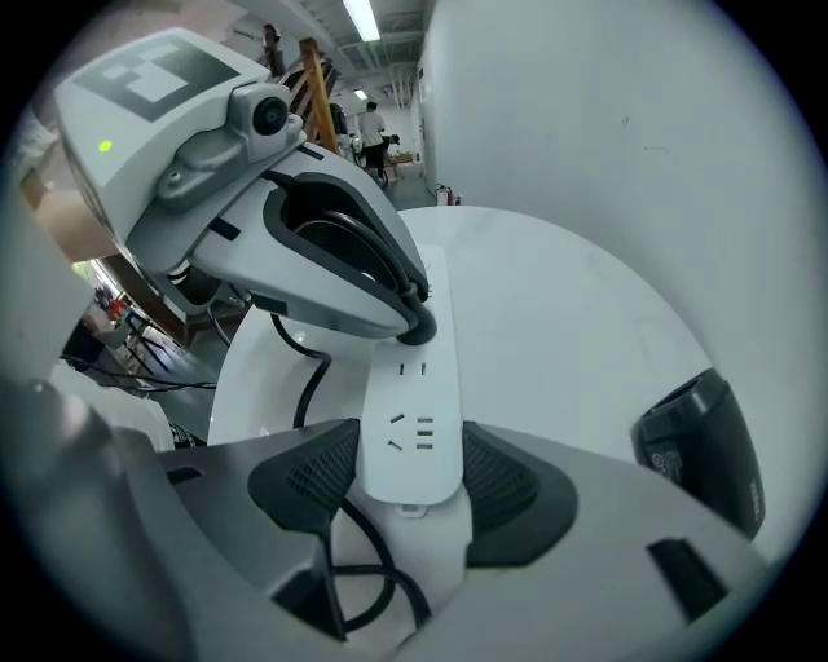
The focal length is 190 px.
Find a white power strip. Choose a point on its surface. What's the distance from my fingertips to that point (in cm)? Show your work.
Where the fingertips would meet: pixel (402, 421), depth: about 10.7 cm
White power strip: pixel (415, 401), depth: about 9.7 cm
Ahead = object depth - fingertip depth = 9.7 - 10.7 = -1.0 cm
Right of the fingertips: about 0.8 cm
Down from the fingertips: about -1.6 cm
Total distance = sqrt(ahead^2 + right^2 + down^2) = sqrt((-1.0)^2 + 0.8^2 + (-1.6)^2) = 2.0 cm
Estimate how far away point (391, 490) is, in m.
0.08
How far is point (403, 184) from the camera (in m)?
3.12
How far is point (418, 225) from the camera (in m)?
0.29
